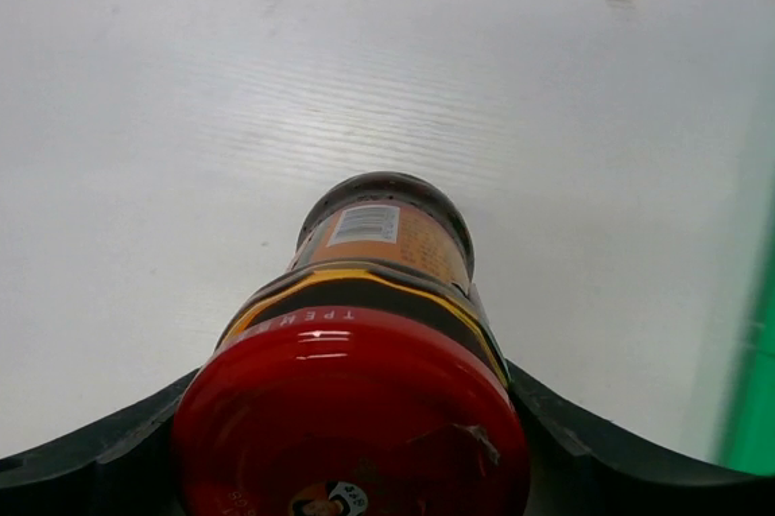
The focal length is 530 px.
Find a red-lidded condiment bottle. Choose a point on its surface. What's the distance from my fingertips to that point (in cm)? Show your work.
Where the fingertips would meet: pixel (364, 366), depth ≈ 14.9 cm
Red-lidded condiment bottle: pixel (349, 438), depth ≈ 8.7 cm
Forward = object depth - fingertip depth = 8.7 - 14.9 = -6.2 cm
Right of the fingertips ≈ 0.0 cm
Down from the fingertips ≈ 0.5 cm
Total distance = √(forward² + right² + down²) = √((-6.2)² + 0.0² + 0.5²) = 6.2 cm
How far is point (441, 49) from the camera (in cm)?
30.4
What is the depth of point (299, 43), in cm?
30.4
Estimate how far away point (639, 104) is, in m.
0.31
